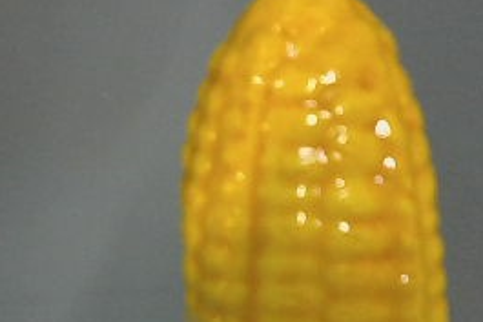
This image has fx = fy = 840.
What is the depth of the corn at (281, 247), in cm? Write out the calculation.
Real size ≈ 3.9 cm
Opposite edges: (186, 250), (441, 244)
Size in the image = √((441 − 186)² + (250 − 244)²) = 255 px
Depth = focal length × real size / size in the image = 840 × 3.9 / 255 = 12.8 cm
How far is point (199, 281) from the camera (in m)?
0.130
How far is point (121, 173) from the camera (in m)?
0.311
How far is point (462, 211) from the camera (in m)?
0.279
